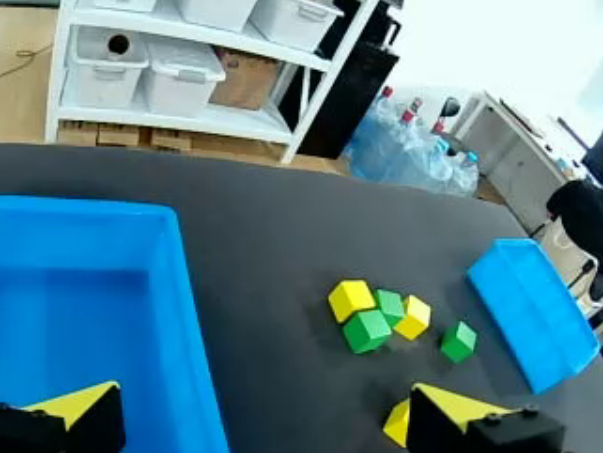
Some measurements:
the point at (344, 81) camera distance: 1791 millimetres.
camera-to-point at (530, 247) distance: 604 millimetres.
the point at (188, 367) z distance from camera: 223 millimetres.
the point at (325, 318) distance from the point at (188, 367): 181 millimetres.
